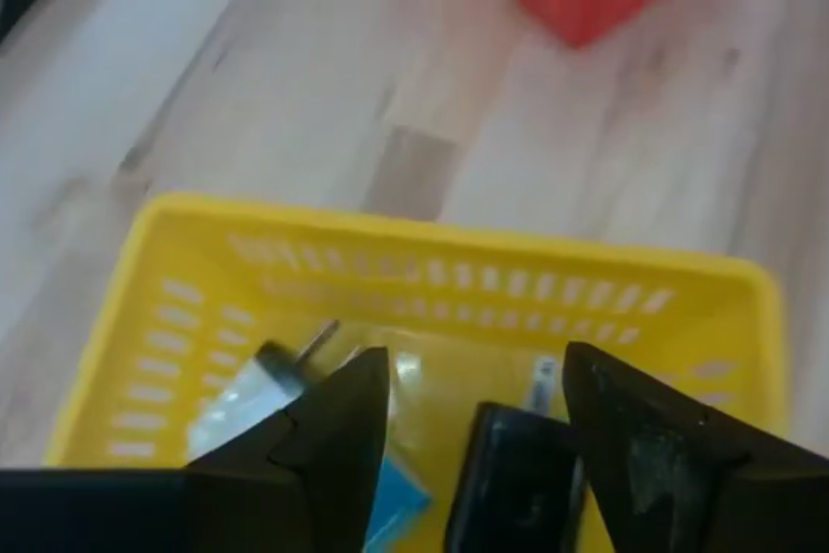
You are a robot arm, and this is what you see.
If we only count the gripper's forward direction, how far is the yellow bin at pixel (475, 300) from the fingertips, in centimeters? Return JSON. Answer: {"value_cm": 3.4}
